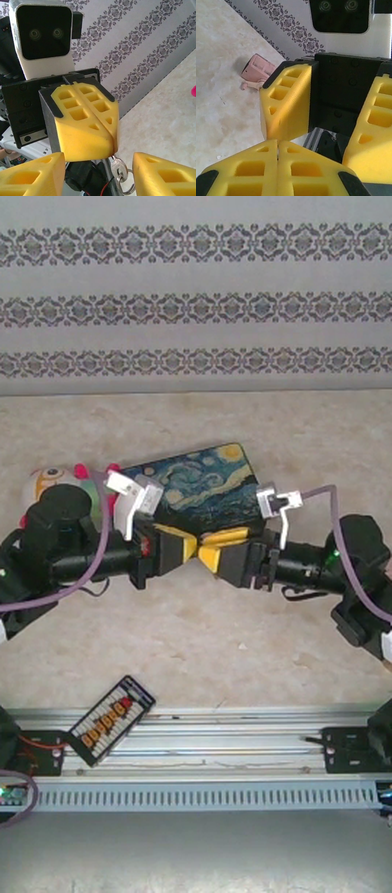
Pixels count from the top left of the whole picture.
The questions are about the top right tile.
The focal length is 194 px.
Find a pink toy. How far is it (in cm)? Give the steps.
Pixel: (256, 70)
Edges: (245, 89), (266, 59)
Size in pixels = sqrt((266 - 245)**2 + (89 - 59)**2) = 37 px
Real size ~ 9.7 cm
Depth = focal length * real size / size in pixels = 194 * 9.7 / 37 = 50.9 cm
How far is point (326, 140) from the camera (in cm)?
54.5
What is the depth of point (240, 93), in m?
0.483
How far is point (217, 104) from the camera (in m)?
0.427
